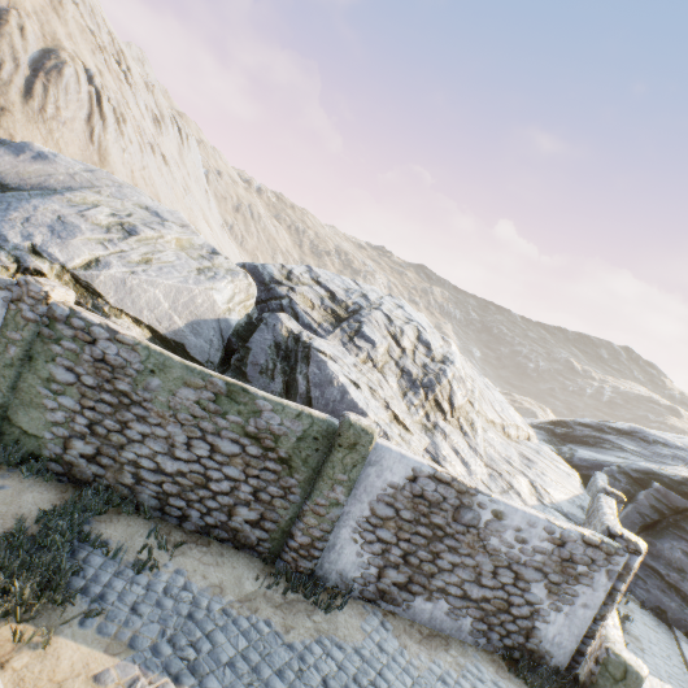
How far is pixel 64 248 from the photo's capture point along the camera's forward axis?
897 cm

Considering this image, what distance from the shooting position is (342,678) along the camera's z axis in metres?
6.19

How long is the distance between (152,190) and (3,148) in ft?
87.4

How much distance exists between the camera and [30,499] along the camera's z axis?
6.84m

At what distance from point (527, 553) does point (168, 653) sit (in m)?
6.50

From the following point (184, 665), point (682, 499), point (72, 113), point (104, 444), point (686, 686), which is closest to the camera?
point (184, 665)

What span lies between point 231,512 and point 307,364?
13.2 ft

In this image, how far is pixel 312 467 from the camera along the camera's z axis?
25.5 ft

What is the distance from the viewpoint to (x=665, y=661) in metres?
11.1

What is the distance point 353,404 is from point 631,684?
290 inches

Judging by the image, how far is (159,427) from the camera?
7603mm

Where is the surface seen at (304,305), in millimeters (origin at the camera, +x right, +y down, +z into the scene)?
(-1506, -1426, 15562)

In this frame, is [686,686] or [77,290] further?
[686,686]

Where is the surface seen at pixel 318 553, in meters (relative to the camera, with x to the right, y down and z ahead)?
(-0.49, 3.98, 7.82)

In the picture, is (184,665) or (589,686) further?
(589,686)

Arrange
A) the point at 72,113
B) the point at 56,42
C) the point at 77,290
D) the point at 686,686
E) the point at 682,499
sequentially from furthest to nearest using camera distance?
the point at 56,42
the point at 72,113
the point at 682,499
the point at 686,686
the point at 77,290

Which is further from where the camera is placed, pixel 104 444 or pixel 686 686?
pixel 686 686

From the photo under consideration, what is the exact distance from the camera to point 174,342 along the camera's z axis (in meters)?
10.3

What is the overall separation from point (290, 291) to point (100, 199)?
6537mm

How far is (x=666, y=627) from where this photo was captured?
525 inches

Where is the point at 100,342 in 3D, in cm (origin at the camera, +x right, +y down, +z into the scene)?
(-440, -3, 741)

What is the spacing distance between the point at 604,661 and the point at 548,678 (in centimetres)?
111

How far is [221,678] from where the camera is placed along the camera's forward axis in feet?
17.6
